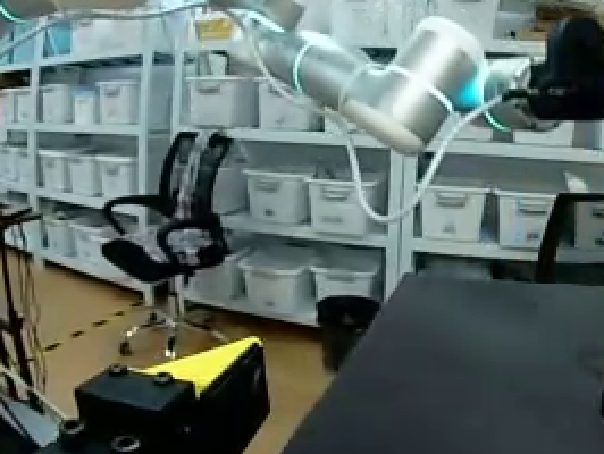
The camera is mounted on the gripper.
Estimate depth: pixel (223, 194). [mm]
2274
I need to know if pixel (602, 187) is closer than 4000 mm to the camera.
yes
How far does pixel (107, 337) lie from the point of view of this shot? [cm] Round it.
218
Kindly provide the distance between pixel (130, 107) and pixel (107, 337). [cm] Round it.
119
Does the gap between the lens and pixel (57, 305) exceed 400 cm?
no
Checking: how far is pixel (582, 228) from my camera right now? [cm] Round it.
125
